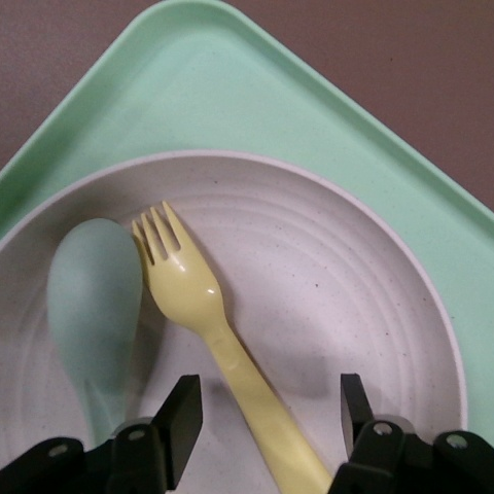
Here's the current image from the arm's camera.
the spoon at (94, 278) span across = 30 mm
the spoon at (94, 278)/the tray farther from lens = the tray
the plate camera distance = 174 mm
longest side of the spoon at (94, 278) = 71 mm
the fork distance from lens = 157 mm
